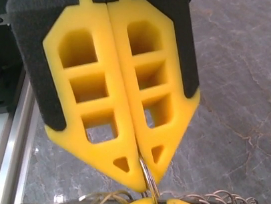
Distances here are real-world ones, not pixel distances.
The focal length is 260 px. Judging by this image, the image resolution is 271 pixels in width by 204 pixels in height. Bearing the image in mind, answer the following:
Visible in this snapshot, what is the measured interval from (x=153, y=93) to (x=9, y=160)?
26.8 centimetres

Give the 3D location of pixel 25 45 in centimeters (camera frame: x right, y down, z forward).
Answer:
(-3.0, -1.5, 7.5)

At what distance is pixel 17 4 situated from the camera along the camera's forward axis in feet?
0.243

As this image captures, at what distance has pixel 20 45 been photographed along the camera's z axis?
0.075 metres

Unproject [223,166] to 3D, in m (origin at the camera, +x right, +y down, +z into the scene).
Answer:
(0.091, 0.066, 0.260)

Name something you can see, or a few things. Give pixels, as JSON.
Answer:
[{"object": "thin metal ring", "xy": [153, 186]}]

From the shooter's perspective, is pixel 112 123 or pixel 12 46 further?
pixel 12 46

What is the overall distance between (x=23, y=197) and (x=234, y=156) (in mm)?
220

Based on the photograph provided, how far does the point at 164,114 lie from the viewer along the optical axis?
0.093m

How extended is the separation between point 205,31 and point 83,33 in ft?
1.254

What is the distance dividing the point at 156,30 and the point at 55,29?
3.0 centimetres

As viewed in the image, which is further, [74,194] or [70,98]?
[74,194]

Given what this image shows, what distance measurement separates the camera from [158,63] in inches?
3.40

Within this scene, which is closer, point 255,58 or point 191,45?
point 191,45

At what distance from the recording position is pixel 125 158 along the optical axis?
0.087m

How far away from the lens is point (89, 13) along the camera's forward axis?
3.06 inches

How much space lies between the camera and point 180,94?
0.088m

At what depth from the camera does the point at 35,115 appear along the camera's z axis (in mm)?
342
